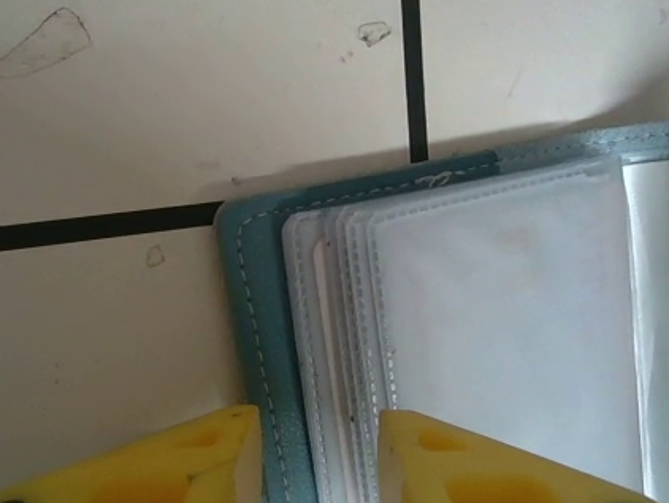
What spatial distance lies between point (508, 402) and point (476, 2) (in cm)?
7.8

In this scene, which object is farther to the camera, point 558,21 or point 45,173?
point 558,21

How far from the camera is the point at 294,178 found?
0.11 meters

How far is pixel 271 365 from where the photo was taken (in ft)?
0.36

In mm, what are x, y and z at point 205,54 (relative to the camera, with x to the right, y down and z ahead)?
(-22, -33, 104)

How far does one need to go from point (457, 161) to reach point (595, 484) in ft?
0.22

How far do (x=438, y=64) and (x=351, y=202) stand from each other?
33 mm

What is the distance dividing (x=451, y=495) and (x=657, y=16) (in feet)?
0.40

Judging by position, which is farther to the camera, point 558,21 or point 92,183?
point 558,21

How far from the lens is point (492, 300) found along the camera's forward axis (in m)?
0.12

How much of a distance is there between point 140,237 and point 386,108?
0.05 metres

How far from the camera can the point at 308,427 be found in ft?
0.37

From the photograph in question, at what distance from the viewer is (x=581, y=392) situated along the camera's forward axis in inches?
5.05

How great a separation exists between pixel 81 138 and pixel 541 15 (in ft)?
0.31

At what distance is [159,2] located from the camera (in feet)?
0.33

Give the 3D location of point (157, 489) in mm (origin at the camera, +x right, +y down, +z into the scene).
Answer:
(-20, 27, 72)

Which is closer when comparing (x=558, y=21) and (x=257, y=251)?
(x=257, y=251)

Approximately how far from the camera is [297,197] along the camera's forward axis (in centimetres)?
11.0

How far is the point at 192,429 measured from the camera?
0.08 m

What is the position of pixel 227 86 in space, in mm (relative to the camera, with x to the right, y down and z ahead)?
(-18, -28, 106)

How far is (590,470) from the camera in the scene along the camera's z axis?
132 mm
